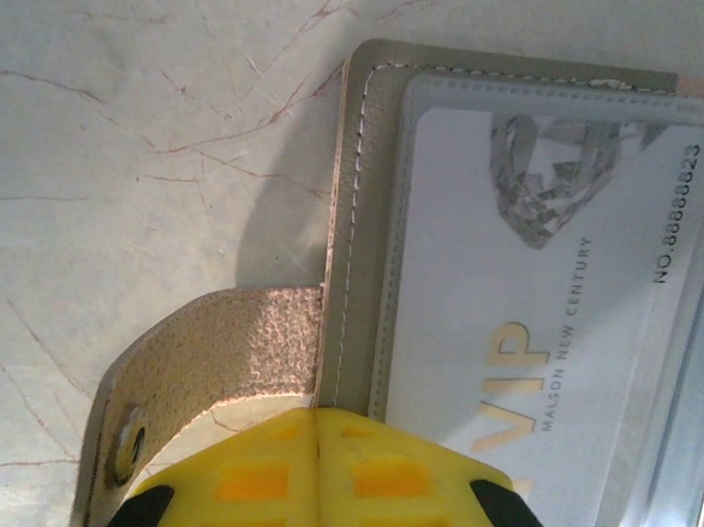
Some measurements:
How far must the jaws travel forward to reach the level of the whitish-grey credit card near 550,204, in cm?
The whitish-grey credit card near 550,204 lies ahead of the gripper tips, along the gripper axis, by 0.6 cm.

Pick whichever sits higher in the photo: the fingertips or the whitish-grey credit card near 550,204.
The whitish-grey credit card near 550,204 is higher in the photo.

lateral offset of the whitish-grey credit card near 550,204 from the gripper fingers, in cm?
With respect to the gripper tips, the lateral displacement of the whitish-grey credit card near 550,204 is 3.8 cm to the right.

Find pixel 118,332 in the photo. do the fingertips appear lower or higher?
The fingertips are lower in the photo.

